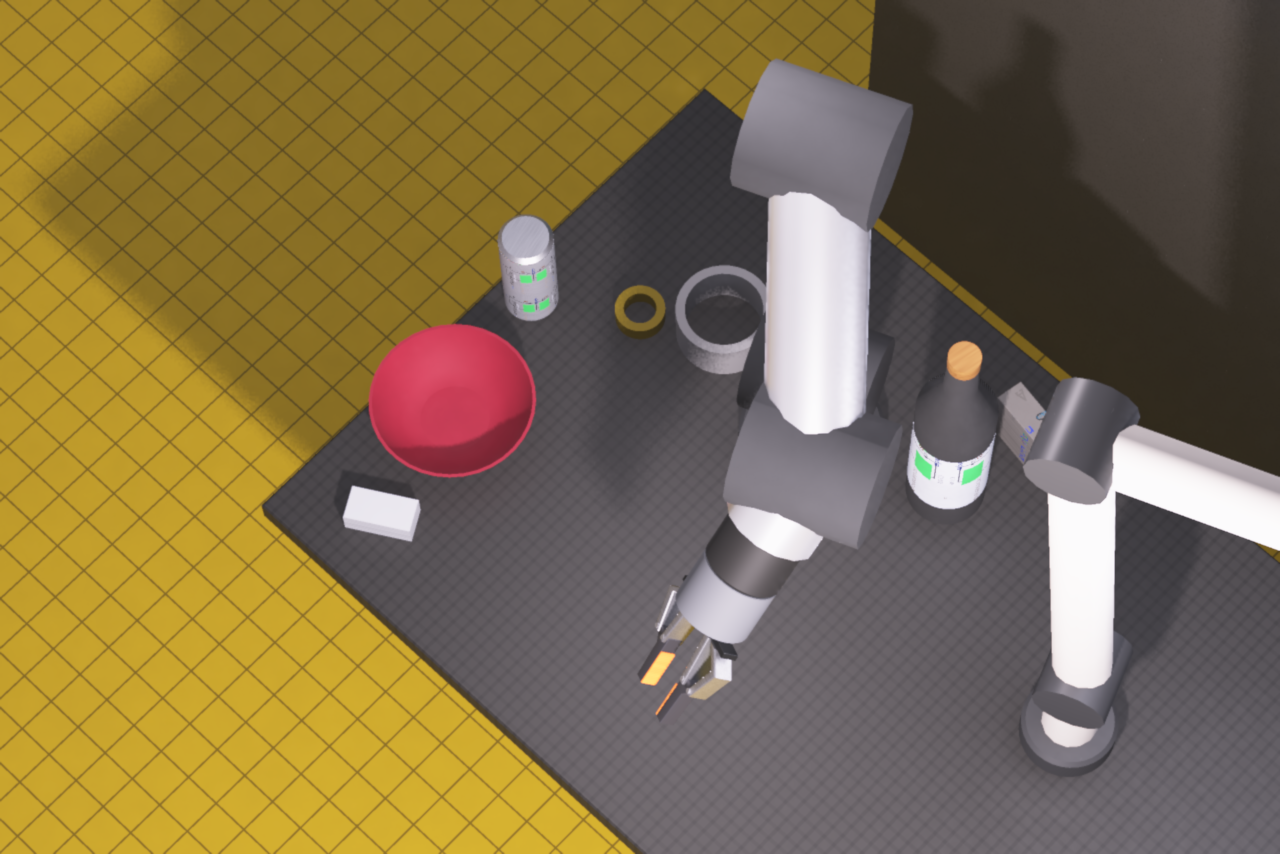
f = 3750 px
Q1. ok so the can at x=528, y=267 and the spot at x=1118, y=300, which one is further away from the camera in this shot
A1. spot at x=1118, y=300

Q2. The box at x=381, y=513 or the spot at x=240, y=846: which one is farther away from the camera?
A2. spot at x=240, y=846

Q3. What's the distance to the spot at x=951, y=373 from the camera position, in m? Just the number.
A3. 3.32

Q4. The bottle at x=952, y=440: more than 1.6 m from the lens or not?
A4. yes

Q5. which is nearer, the spot at x=776, y=588 or the spot at x=991, y=101
A5. spot at x=776, y=588

Q6. What distance separates the spot at x=811, y=211 from the camera, in m? Just the number.
A6. 2.96

